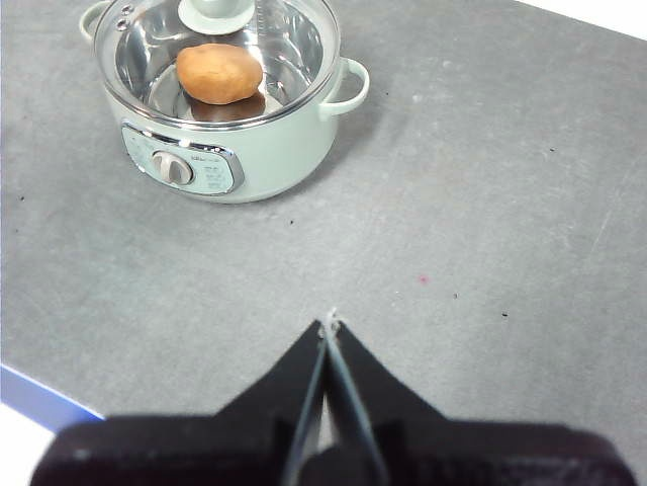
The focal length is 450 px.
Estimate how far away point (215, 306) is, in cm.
46.4
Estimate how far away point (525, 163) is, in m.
0.571
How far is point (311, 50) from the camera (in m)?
0.494
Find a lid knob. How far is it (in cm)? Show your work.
Location: (214, 17)
Opposite edges: (179, 17), (252, 17)
Span in the image = 252 - 179 = 73 px
Real span ~ 7.7 cm
Distance = focal length * real span / span in the image = 450 * 7.7 / 73 = 47.5 cm
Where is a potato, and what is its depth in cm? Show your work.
Location: (216, 73)
Opposite edges: (177, 74), (262, 74)
Span in the image = 262 - 177 = 85 px
Real span ~ 9.0 cm
Distance = focal length * real span / span in the image = 450 * 9.0 / 85 = 47.6 cm
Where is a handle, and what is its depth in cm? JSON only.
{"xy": [351, 66], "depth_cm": 46.8}
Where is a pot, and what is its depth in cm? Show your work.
Location: (244, 151)
Opposite edges: (109, 101), (362, 101)
Span in the image = 362 - 109 = 253 px
Real span ~ 23.8 cm
Distance = focal length * real span / span in the image = 450 * 23.8 / 253 = 42.3 cm
